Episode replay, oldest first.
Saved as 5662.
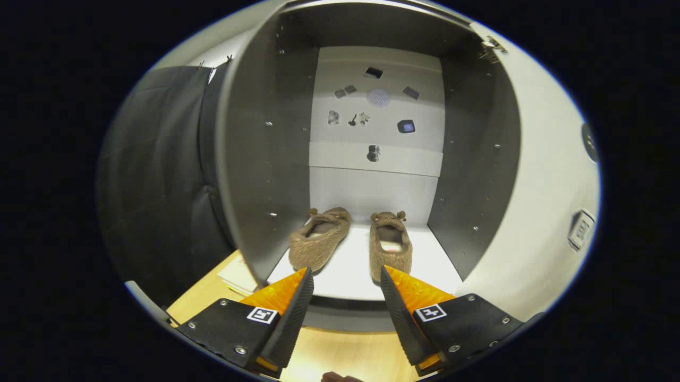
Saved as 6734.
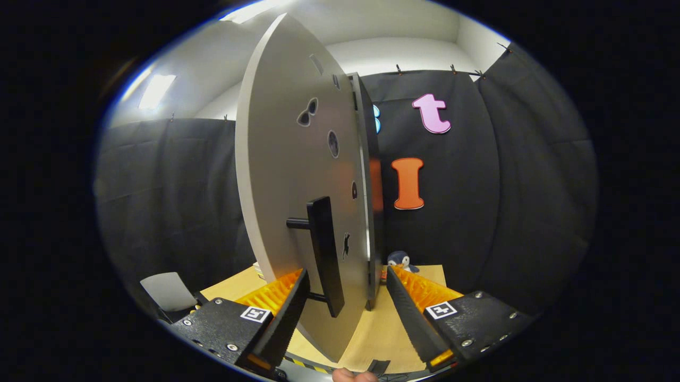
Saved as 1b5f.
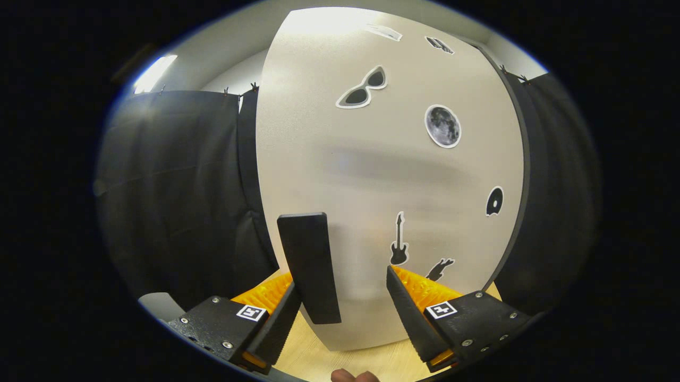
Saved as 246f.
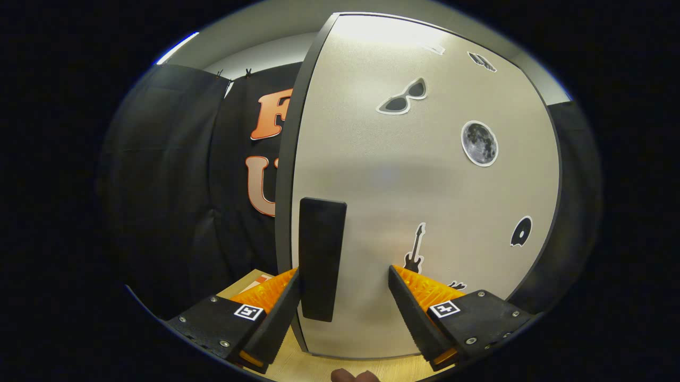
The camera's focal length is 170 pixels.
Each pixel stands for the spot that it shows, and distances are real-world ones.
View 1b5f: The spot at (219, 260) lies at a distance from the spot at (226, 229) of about 22.0 cm.
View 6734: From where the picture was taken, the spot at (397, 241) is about 87.4 cm away.
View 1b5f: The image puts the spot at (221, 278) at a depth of 71.2 cm.
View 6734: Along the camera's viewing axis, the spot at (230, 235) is 106.1 cm out.
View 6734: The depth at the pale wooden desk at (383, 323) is 44.0 cm.
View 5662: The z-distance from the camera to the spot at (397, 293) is 9.6 cm.
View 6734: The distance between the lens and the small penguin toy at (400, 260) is 63.7 cm.
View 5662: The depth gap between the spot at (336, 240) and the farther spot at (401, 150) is 9.4 cm.
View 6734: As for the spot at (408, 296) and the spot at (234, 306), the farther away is the spot at (408, 296).
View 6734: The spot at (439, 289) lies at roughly 9.1 cm from the camera.
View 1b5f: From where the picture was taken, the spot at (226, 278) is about 74.1 cm away.
